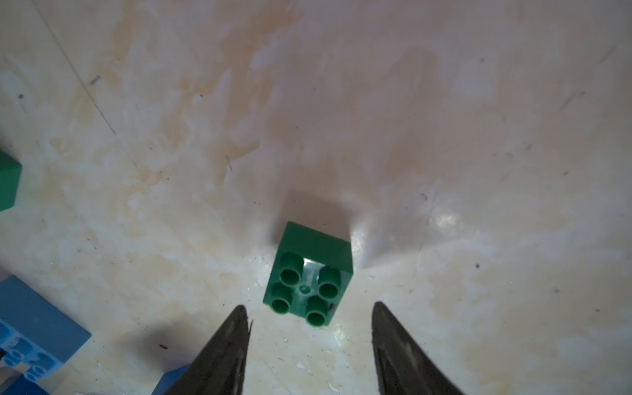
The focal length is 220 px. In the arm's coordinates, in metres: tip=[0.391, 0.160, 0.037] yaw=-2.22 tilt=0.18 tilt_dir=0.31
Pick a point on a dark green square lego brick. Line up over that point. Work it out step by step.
Dark green square lego brick: pixel (312, 268)
Going straight down, the gripper lands at: (311, 312)
Gap right in the image ≈ 0.000 m
Gap up in the image ≈ 0.020 m
Image right, in the arm's axes = (cos(yaw), sin(yaw)) = (cos(-2.22), sin(-2.22)) = (-0.605, -0.797)
Image up, in the arm's axes = (-sin(yaw), cos(yaw)) = (0.797, -0.605)
Move = gap right · image right + gap up · image up = 0.000 · (-0.605, -0.797) + 0.020 · (0.797, -0.605) = (0.016, -0.012) m
New position = tip + move = (0.391, 0.160) + (0.016, -0.012) = (0.407, 0.148) m
Length of the move = √(0.016² + (-0.012)²) = 0.02000 m
Lined up already (within 0.02 m)? 0.02000 ≥ 0.02, so no
